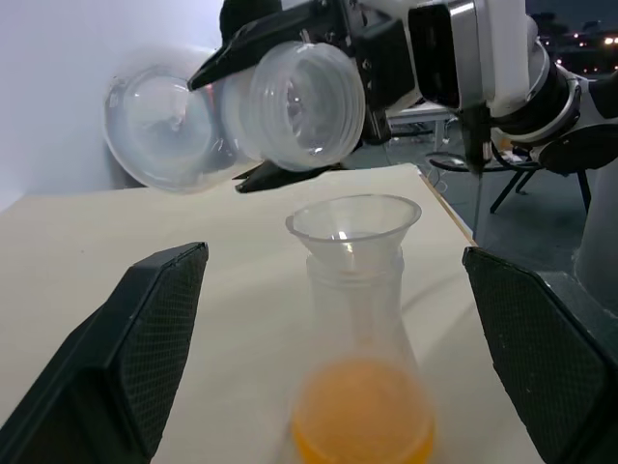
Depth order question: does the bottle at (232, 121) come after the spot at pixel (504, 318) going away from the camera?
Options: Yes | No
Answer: Yes
